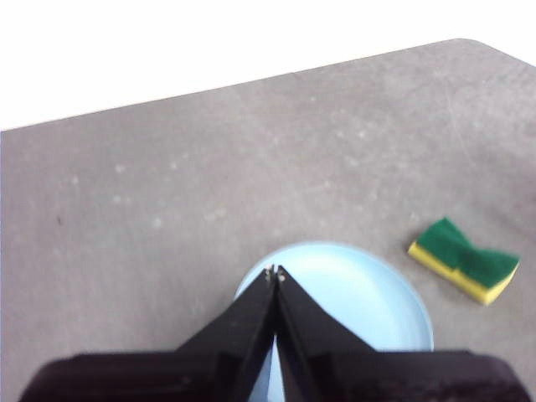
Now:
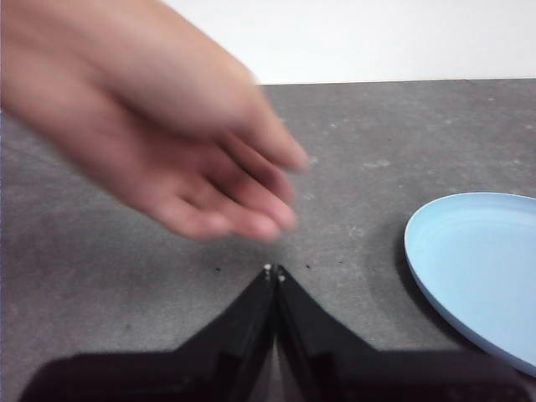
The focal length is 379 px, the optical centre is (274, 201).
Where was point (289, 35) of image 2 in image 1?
[110, 60]
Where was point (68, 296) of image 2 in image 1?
out of view
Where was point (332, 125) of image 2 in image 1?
[173, 165]
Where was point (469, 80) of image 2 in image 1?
[296, 74]
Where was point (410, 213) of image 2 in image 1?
[245, 273]
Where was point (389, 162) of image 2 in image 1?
[225, 210]
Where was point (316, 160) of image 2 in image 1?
[160, 222]
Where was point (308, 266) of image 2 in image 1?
hidden
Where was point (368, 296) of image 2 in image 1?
hidden
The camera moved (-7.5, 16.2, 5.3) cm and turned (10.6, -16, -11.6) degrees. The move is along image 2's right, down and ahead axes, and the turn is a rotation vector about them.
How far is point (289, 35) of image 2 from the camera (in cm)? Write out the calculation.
Match in image 1: (110, 60)
Lens distortion: small
Without the rotation = (110, 60) rotated by (-10.6, 16, 11.6) degrees = (250, 126)
Parallax in y = 126 − 35 = 91 px
Pixels from centre = 126 − 201 = -75 px
Depth = (focal length × move down − pixels from centre × move ahead) ÷ parallax = (379 × 16.2 − (-75) × 5.3) ÷ 91 = (6139.8 − (-397.5)) ÷ 91 = 6537.3 ÷ 91 = 71.8 cm
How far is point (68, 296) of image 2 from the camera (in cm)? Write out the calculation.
Match in image 1: out of view, so can't triangulate
Estimated depth ≈ 28.2 cm
